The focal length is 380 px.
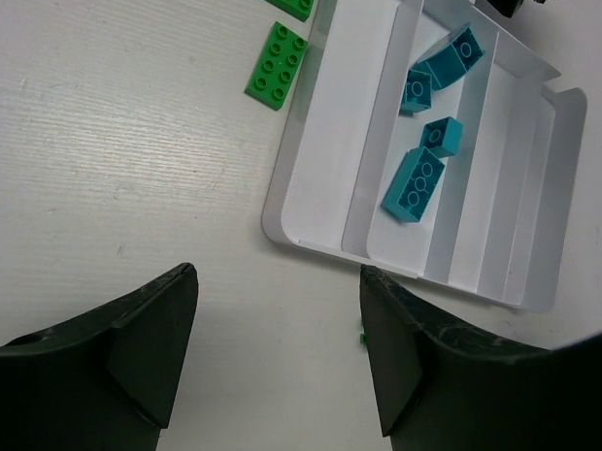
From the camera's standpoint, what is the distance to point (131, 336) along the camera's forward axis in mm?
88

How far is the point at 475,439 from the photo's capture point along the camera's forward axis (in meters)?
0.06

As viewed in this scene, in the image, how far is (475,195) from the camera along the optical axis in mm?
415

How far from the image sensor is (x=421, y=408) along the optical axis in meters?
0.08

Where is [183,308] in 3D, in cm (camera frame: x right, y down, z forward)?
(-4.1, 2.9, 13.1)

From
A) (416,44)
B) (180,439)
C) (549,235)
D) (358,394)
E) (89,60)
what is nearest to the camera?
(89,60)

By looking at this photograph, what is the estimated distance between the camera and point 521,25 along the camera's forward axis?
0.46 metres

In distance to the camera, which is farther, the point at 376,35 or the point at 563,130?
the point at 563,130

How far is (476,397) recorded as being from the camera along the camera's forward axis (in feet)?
0.19

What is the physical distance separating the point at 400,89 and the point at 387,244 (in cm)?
13.8

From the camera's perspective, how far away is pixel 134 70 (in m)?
0.27

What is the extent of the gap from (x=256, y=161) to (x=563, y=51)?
17.63 inches

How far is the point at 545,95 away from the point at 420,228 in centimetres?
25.7

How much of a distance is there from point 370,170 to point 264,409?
220 mm

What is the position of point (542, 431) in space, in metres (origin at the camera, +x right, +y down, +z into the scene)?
(0.030, 0.025, 0.047)

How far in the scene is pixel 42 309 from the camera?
0.24 m

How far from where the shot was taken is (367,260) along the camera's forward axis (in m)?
0.30

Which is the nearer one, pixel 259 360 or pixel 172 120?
pixel 172 120

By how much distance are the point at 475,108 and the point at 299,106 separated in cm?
19.5

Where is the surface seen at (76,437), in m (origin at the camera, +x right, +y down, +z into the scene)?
(-0.042, 0.040, 0.069)

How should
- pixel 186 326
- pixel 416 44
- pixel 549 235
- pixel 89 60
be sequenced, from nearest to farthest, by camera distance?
pixel 186 326, pixel 89 60, pixel 416 44, pixel 549 235

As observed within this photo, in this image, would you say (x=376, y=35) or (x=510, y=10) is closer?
(x=376, y=35)

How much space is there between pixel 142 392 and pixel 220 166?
221mm
